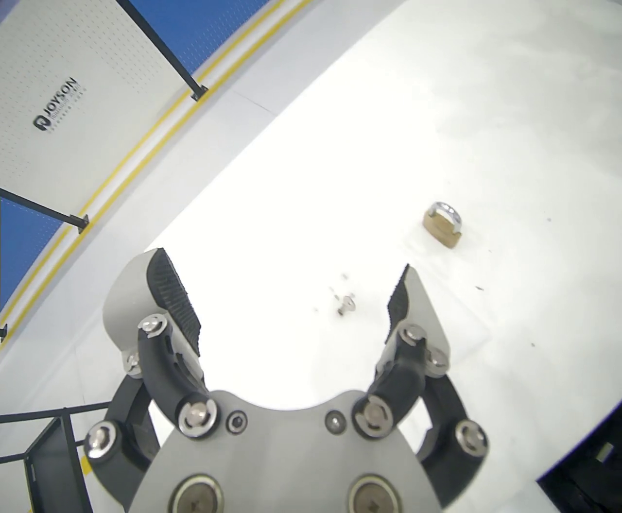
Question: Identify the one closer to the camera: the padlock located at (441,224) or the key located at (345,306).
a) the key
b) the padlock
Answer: b

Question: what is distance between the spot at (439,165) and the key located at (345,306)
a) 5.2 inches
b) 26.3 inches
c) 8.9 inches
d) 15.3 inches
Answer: c

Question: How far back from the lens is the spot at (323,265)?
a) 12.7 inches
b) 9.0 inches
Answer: a

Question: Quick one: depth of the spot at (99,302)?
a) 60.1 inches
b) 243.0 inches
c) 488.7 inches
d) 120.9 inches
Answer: a

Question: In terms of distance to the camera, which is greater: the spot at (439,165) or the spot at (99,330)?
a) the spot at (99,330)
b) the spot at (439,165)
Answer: a

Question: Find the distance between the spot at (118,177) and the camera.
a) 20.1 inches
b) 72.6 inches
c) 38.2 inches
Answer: b

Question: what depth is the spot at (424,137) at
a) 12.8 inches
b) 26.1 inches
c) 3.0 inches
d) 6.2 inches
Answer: a

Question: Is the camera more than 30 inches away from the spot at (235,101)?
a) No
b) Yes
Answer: b

